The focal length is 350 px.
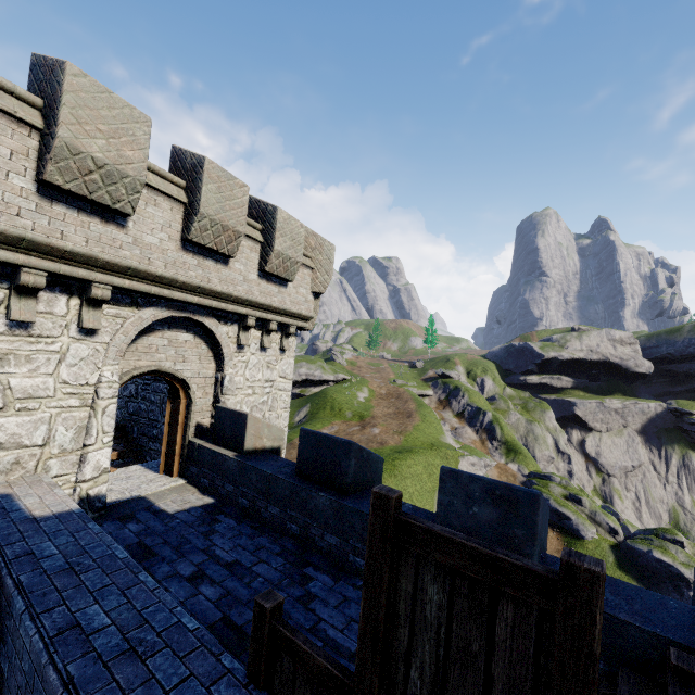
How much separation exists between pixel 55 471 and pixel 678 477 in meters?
81.7

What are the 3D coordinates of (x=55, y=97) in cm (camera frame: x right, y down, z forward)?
(-437, -375, 521)

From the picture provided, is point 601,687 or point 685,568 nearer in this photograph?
point 601,687

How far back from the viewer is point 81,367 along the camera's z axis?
6.52m

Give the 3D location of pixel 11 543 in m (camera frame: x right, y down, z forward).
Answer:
(-3.89, 2.27, 4.02)

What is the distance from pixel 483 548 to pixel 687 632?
386 cm

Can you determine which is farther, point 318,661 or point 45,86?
point 45,86

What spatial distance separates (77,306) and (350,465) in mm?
5780

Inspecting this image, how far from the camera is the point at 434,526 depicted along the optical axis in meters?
1.97

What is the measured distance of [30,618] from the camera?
3.03 meters

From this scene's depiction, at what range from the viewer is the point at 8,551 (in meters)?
3.88

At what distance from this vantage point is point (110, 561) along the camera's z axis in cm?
386

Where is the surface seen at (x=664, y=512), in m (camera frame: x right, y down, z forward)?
(50.76, 26.38, 55.72)

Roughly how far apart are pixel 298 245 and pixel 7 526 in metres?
8.65

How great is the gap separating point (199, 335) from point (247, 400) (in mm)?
2506

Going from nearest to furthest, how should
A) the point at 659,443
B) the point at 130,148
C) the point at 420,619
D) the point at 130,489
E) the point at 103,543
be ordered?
the point at 420,619
the point at 103,543
the point at 130,148
the point at 130,489
the point at 659,443

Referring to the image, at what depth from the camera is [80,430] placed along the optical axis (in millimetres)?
6582

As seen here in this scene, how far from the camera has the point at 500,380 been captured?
67688mm

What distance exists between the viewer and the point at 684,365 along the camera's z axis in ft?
207

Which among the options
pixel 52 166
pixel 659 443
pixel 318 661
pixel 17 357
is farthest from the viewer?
pixel 659 443

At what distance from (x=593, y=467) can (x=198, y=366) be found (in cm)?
7108

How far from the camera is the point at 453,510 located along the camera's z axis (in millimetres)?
5117

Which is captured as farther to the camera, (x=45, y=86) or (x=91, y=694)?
(x=45, y=86)
